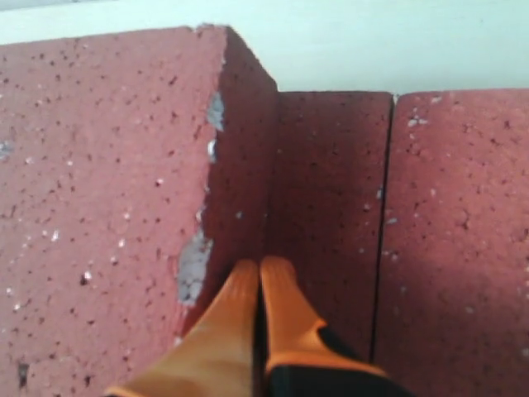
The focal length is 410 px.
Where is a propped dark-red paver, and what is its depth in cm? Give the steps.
Location: (324, 215)
Edge pixels: (316, 308), (336, 92)
Span in pixels = √((336 - 316)² + (308 - 92)²) = 217 px
Real span ≈ 7.6 cm
Depth = focal length · real span / span in pixels = 410 · 7.6 / 217 = 14.4 cm
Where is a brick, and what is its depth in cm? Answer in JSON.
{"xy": [452, 338], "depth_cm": 12.2}
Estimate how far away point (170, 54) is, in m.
0.119
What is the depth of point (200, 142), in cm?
11.0
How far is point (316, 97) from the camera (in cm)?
15.0
